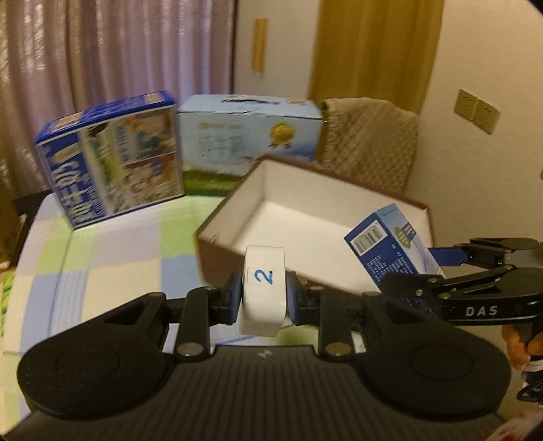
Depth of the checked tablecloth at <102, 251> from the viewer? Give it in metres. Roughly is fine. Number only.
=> 0.41
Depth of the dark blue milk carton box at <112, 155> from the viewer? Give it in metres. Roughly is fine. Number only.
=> 0.40
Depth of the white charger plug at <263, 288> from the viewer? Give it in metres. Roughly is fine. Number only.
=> 0.14
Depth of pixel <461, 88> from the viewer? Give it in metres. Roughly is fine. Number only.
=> 0.57
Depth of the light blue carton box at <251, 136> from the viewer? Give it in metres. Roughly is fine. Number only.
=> 0.46
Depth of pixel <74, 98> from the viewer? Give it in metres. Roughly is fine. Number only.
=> 0.93
